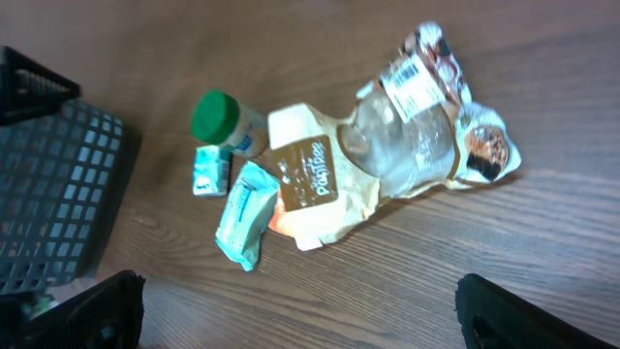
Which is the far one, the spot at pixel (98, 94) or the spot at pixel (487, 312)? Return JSON. -> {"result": "spot at pixel (98, 94)"}
Depth ordering question: the spot at pixel (558, 324) in front of the spot at pixel (599, 53) relative to the camera? Return JSON. -> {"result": true}
Is the spot at pixel (208, 294) more distant from the camera than 700 millimeters? Return JSON. -> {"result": false}
